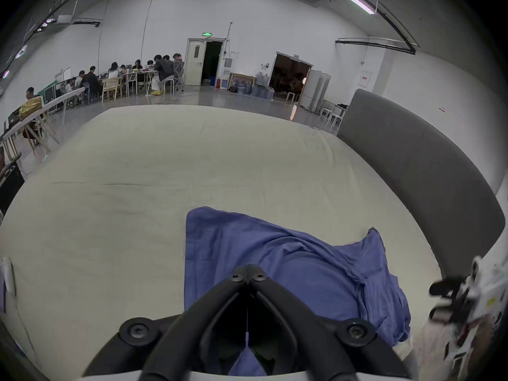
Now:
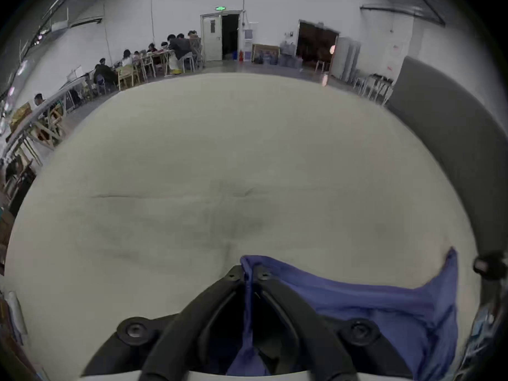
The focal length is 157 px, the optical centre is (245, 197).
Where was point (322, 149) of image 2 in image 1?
[258, 166]
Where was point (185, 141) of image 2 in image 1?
[170, 157]
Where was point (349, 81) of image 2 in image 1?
[316, 111]
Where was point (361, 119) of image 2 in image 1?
[302, 146]
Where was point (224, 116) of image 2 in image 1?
[196, 143]
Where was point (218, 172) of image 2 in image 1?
[190, 177]
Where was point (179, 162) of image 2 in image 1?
[166, 169]
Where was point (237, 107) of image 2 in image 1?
[205, 137]
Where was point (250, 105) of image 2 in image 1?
[215, 136]
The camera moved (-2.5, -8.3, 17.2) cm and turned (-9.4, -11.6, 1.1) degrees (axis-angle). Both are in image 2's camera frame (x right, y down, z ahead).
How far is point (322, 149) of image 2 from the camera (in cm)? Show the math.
Same point in image 1: (258, 166)
Lens distortion: too large to triangulate
Depth ~ 30.4 cm
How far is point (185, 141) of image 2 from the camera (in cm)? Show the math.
Same point in image 1: (170, 157)
Lens distortion: too large to triangulate
Depth ~ 30.0 cm
